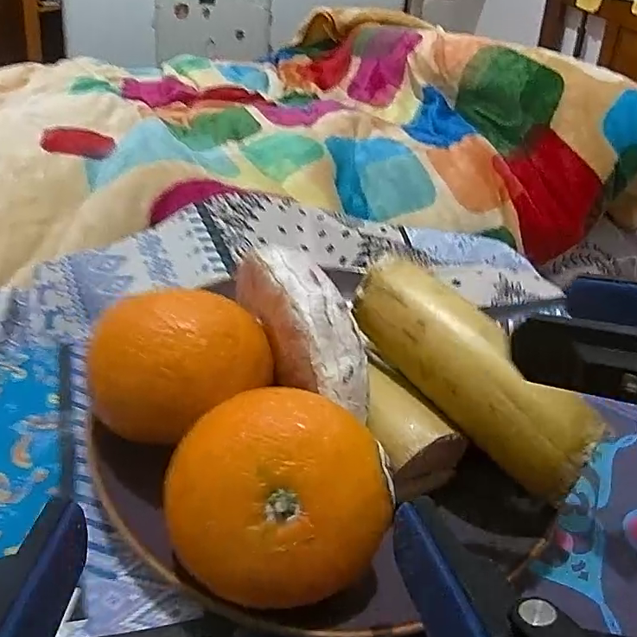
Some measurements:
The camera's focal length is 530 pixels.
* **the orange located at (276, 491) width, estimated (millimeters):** 58
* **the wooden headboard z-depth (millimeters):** 930
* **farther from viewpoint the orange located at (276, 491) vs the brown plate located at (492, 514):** brown plate
